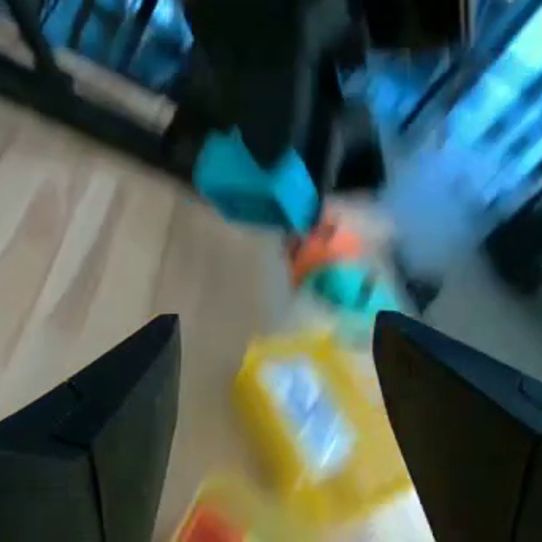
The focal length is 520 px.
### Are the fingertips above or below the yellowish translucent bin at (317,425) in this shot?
In the shot, the fingertips are above the yellowish translucent bin at (317,425).

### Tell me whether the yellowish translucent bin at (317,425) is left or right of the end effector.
Looks like right.

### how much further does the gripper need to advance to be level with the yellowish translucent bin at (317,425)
It's 25.8 cm.

